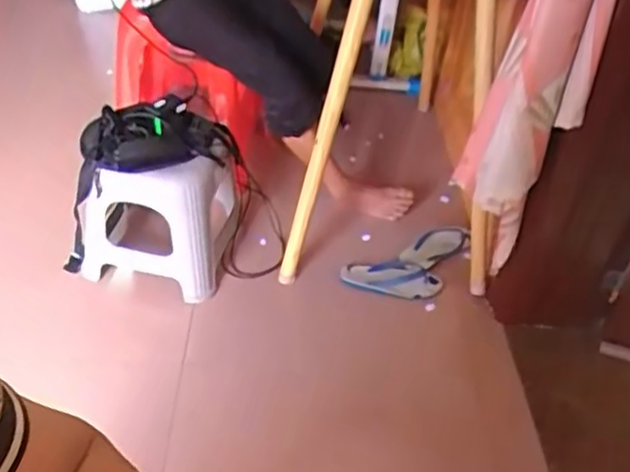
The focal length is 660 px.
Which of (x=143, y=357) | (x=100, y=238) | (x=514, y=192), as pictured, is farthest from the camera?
(x=143, y=357)

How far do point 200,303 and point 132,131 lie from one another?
38.9 cm

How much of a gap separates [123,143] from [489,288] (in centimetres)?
91.0

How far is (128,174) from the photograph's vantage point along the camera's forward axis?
1.311 meters

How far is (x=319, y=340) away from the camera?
5.017ft

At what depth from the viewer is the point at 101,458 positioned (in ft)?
1.036

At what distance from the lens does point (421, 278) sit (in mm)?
1570

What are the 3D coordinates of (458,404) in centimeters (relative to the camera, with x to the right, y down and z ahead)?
(30.5, 35.9, 140.4)

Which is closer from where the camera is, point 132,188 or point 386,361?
point 132,188

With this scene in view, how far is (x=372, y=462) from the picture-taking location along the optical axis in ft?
4.712

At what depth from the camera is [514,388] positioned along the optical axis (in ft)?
4.585

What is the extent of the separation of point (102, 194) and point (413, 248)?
765mm

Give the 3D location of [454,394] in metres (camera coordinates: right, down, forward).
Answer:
(0.297, 0.339, 1.412)

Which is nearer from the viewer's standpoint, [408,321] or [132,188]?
[132,188]

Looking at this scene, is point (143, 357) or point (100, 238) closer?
point (100, 238)

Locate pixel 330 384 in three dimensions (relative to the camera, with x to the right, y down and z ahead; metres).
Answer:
(0.036, 0.340, 1.514)

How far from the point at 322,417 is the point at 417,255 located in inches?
18.18

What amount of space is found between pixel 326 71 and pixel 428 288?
0.559 meters

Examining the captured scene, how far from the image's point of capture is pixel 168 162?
4.332 feet

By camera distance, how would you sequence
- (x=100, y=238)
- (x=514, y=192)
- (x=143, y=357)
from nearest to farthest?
(x=514, y=192) < (x=100, y=238) < (x=143, y=357)

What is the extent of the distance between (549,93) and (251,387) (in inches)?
35.43

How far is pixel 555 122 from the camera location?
1.125m

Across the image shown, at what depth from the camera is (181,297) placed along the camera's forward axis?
1450 mm
